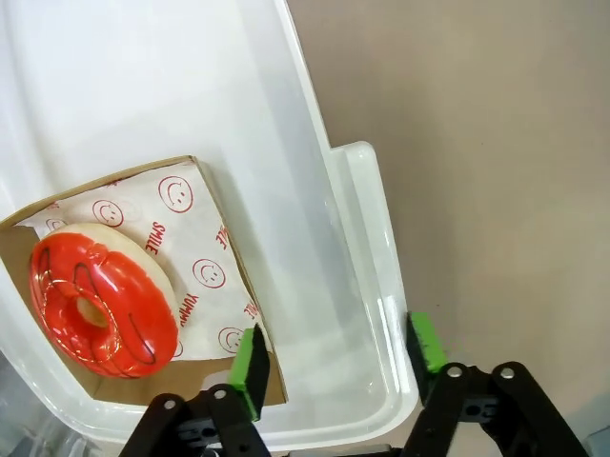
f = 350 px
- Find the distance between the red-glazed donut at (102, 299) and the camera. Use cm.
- ~15.4 cm
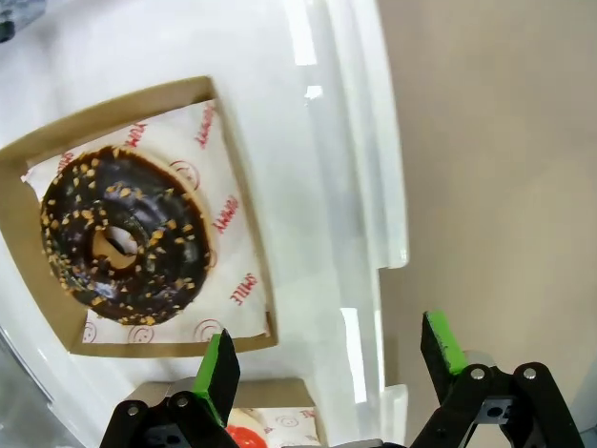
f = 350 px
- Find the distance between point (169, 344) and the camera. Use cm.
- ~18.4 cm
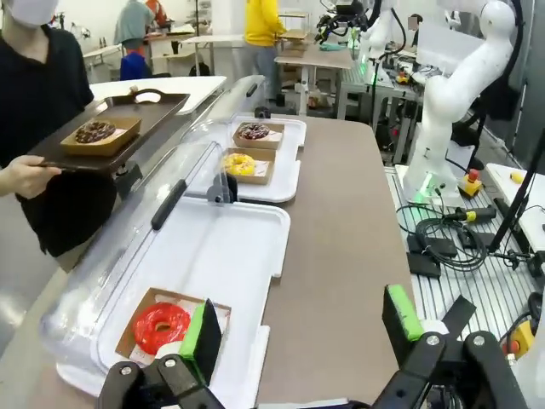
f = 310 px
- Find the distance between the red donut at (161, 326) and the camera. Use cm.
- ~41.0 cm
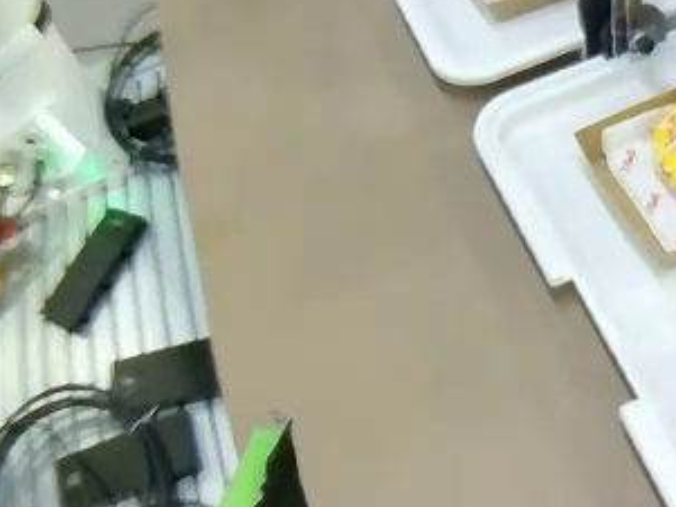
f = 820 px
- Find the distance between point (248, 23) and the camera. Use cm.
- ~81.4 cm
